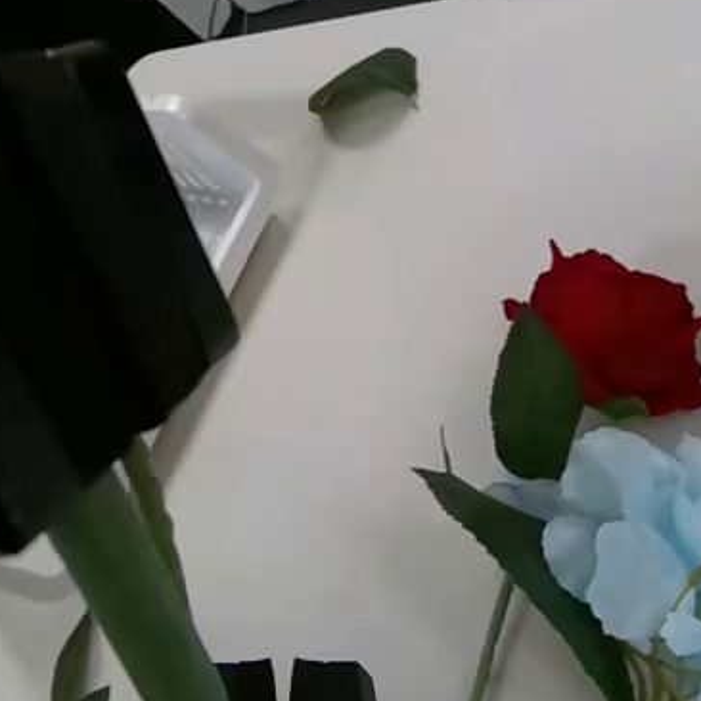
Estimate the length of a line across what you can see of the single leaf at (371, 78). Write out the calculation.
Actual size ~ 7.5 cm
Endpoints: (318, 89), (416, 70)
Size in the image = sqrt((416 - 318)**2 + (89 - 70)**2) = 100 px
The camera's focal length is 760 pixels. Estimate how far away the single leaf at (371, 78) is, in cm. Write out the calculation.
Distance from the camera = focal length * actual size / size in the image = 760 * 7.5 / 100 = 57.0 cm
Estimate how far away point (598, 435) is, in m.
0.265
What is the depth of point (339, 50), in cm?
64.9
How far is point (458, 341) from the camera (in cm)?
42.9
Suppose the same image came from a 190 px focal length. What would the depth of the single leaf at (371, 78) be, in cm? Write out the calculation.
Distance from the camera = focal length * actual size / size in the image = 190 * 7.5 / 100 = 14.2 cm
